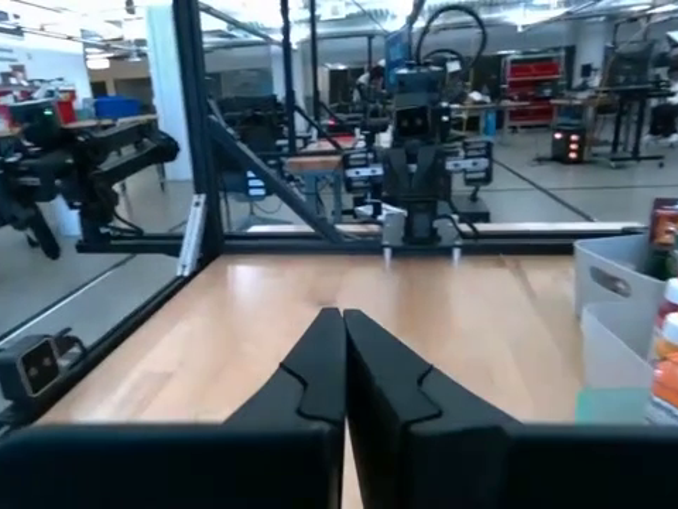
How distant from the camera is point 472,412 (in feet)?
0.20

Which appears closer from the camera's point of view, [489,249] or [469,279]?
[469,279]

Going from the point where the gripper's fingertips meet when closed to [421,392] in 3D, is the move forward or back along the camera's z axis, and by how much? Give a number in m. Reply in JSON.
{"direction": "back", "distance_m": 0.042}

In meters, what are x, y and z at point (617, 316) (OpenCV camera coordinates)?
(0.240, 0.053, 0.416)

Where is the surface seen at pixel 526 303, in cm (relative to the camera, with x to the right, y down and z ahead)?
(22.8, 6.0, 58.3)

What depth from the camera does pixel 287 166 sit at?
2.04 metres

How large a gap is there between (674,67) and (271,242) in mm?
5781

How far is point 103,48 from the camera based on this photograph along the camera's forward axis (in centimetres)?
469.6

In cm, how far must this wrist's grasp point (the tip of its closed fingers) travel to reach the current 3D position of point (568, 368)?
40.7

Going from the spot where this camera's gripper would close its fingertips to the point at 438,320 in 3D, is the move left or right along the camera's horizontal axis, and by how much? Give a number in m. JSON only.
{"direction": "right", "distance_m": 0.113}

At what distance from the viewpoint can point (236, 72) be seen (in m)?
4.30

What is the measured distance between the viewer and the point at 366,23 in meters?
4.27

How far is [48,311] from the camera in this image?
2.58 meters

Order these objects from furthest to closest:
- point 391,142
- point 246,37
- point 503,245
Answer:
point 246,37, point 503,245, point 391,142

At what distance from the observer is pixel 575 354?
46.9 centimetres

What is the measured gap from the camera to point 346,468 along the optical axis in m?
0.33

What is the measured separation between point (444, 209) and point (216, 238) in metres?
0.40

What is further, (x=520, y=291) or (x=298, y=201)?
(x=298, y=201)

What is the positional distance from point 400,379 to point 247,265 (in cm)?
69.7

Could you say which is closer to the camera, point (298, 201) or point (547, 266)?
point (547, 266)

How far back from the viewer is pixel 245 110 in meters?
2.27

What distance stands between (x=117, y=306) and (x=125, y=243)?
2.03 m

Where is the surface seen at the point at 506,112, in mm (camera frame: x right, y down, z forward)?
(1838, -1571, 5208)

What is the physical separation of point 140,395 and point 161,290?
255 millimetres

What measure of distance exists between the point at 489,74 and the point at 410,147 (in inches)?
197.09

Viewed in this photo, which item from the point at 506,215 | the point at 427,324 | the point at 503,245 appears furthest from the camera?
the point at 506,215

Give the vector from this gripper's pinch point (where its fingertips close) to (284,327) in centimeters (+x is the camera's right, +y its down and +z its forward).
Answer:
(-6.6, 6.8, 42.9)
